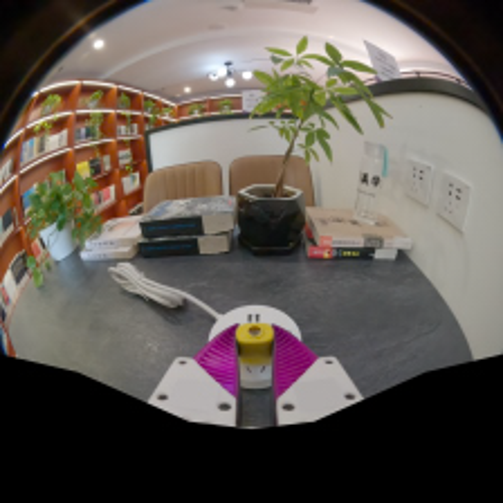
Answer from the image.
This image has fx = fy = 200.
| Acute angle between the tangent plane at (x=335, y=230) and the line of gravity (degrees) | 90 |
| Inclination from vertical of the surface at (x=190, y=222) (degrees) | 5 |
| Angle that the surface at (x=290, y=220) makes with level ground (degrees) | 90 |
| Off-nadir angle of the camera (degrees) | 59 |
